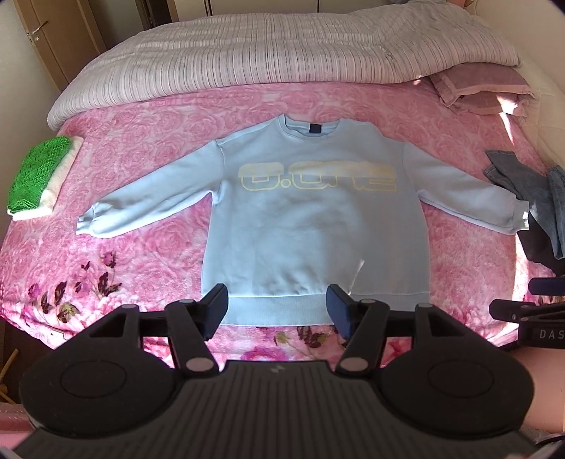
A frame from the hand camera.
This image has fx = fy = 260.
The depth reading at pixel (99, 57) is 31.5 in.
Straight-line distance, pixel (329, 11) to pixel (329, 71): 55.8 in.
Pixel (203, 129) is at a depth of 27.2 in.
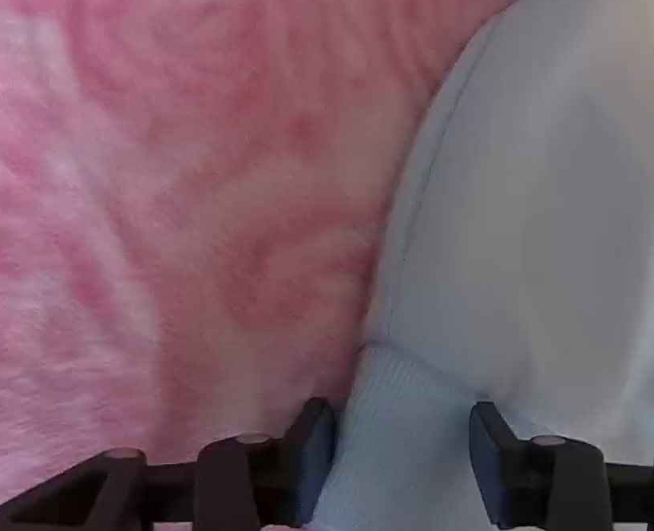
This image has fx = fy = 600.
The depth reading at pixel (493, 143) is 7.1 in.
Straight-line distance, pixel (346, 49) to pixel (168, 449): 5.0 in.
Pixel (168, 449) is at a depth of 5.1 in.
